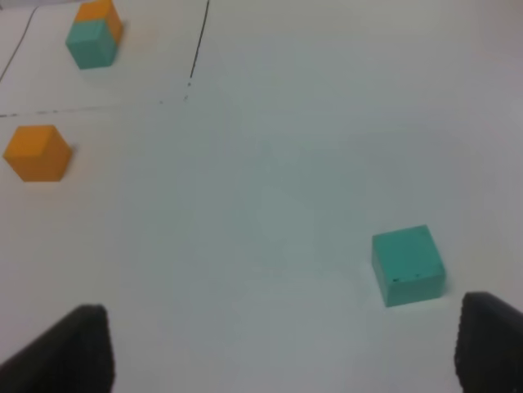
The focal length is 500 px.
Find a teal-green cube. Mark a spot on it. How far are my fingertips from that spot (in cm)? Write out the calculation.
Where the fingertips would meet: at (273, 321), depth: about 12.0 cm
Teal-green cube: at (409, 264), depth: about 35.0 cm
Forward = object depth - fingertip depth = 35.0 - 12.0 = 23.0 cm
Right of the fingertips: about 9.9 cm
Down from the fingertips: about 1.7 cm
Total distance = sqrt(forward^2 + right^2 + down^2) = sqrt(23.0^2 + 9.9^2 + 1.7^2) = 25.1 cm
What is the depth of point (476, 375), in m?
0.112
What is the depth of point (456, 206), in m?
0.412
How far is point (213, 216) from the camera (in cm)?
44.0
